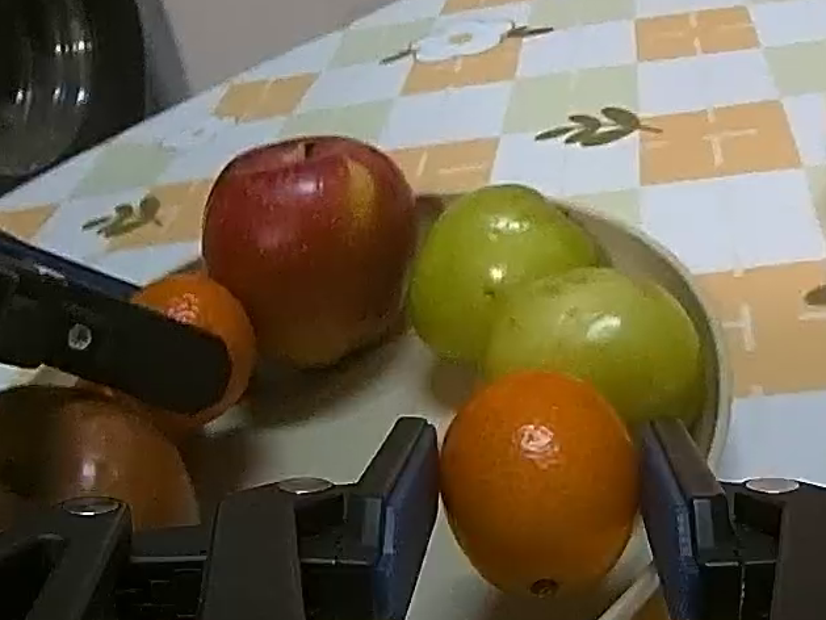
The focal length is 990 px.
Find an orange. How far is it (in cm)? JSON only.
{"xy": [536, 459], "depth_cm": 13.1}
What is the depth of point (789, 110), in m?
0.351
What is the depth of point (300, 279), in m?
0.236
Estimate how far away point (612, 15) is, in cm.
47.6
